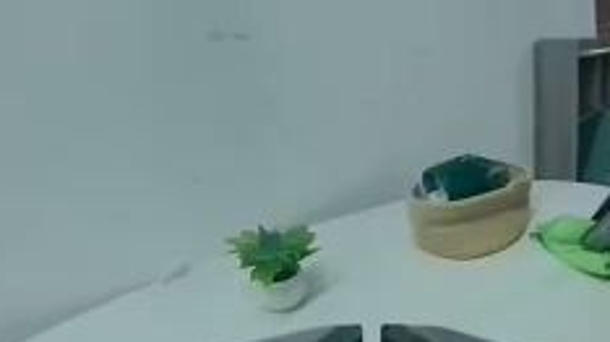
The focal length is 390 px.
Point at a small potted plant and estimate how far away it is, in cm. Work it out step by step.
Pixel: (269, 251)
Edge pixels: (262, 227), (305, 293)
Size in pixels = sqrt((305 - 262)^2 + (293 - 227)^2) = 79 px
Actual size ≈ 9.0 cm
Distance from the camera = focal length * actual size / size in pixels = 390 * 9.0 / 79 = 44.4 cm
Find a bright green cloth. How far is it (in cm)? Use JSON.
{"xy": [559, 233], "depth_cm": 48.4}
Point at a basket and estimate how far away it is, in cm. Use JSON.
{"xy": [454, 231], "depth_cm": 50.1}
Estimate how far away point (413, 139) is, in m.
0.847
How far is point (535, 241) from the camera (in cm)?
52.8
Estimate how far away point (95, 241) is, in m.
0.435
